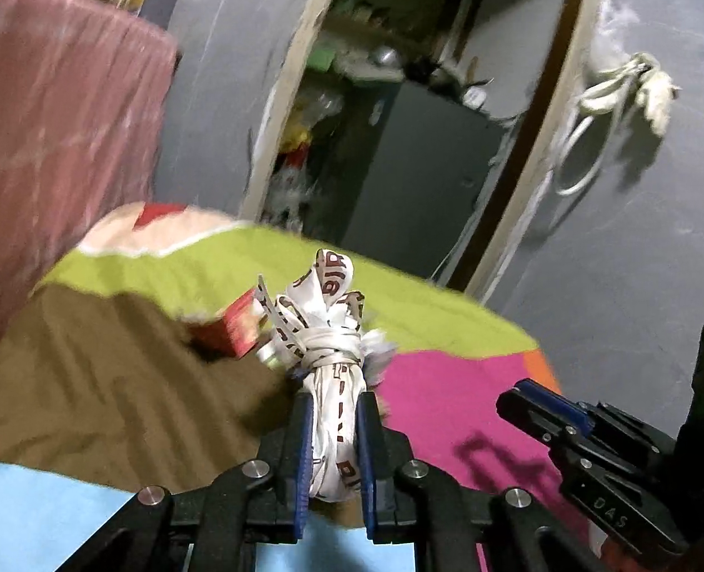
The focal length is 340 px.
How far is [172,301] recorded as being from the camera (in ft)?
0.771

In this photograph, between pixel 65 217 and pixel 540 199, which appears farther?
pixel 540 199

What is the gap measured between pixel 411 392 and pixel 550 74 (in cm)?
106.5

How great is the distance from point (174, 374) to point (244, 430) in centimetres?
5.5

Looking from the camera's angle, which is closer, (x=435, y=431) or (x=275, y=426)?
(x=275, y=426)

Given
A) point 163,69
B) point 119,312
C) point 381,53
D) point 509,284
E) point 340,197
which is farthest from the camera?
point 381,53

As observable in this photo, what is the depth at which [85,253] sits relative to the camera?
0.236m

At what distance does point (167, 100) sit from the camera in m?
0.541

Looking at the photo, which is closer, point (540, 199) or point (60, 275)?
point (60, 275)

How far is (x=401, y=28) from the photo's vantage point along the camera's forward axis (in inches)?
61.87

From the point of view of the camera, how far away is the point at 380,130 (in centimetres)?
106.1

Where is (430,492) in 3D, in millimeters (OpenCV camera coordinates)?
(18, 45, 65)

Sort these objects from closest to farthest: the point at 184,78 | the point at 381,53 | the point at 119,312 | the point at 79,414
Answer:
the point at 79,414 < the point at 119,312 < the point at 184,78 < the point at 381,53

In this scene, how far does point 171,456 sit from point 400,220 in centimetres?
118.4

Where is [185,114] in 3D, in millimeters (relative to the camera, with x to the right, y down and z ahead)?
(-327, -356, 570)

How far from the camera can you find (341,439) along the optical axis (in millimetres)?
110

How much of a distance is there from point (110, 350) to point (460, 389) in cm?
25.7

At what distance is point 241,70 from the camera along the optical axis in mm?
558

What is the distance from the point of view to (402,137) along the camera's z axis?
106.8cm

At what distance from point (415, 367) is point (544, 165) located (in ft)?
2.812

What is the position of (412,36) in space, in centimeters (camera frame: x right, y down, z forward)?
(37.9, -148.6, 160.7)

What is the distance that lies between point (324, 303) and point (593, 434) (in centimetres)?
19.0

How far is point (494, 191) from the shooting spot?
0.987m
